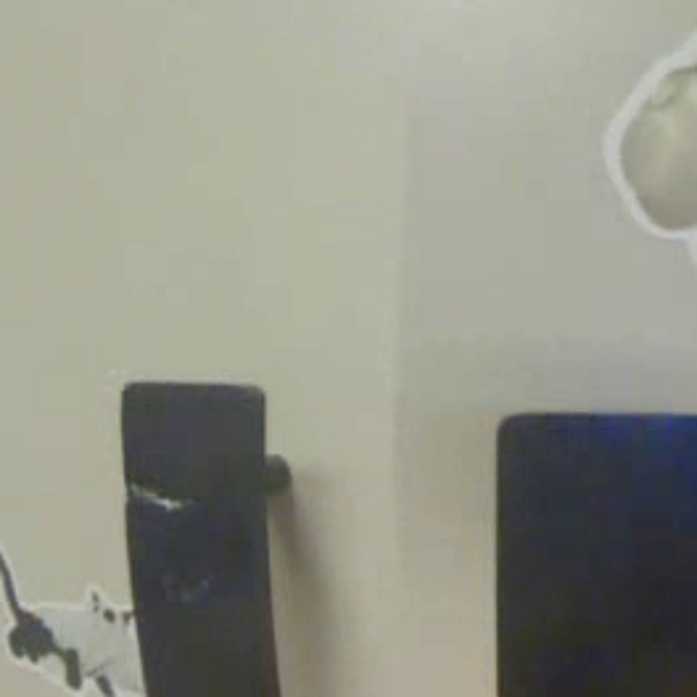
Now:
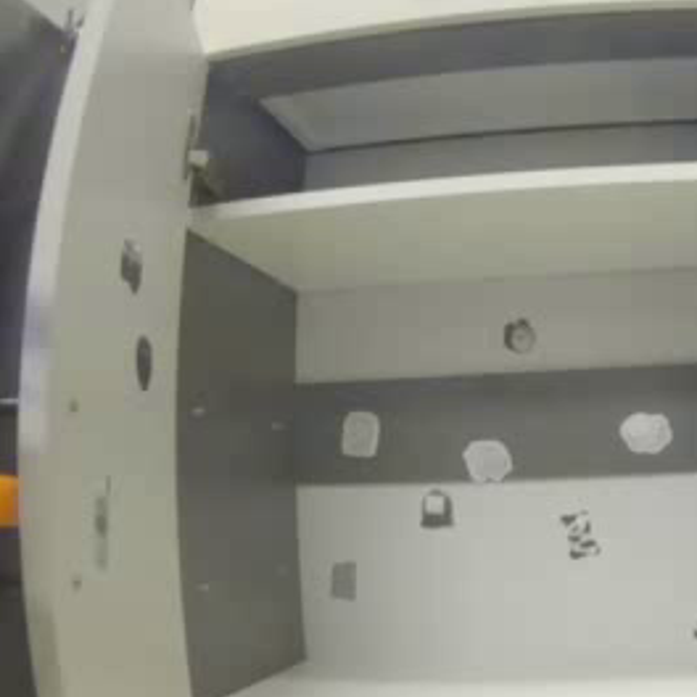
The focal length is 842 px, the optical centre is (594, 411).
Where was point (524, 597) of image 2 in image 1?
hidden
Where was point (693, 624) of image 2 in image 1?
out of view
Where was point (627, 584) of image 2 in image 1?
out of view
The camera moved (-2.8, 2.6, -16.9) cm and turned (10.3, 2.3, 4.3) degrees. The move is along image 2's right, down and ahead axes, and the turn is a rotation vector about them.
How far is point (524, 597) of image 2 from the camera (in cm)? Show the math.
In image 1: hidden, so can't triangulate
Depth by eye ≈ 75.2 cm
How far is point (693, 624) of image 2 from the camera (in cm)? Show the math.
In image 1: out of view, so can't triangulate
Depth by eye ≈ 74.8 cm
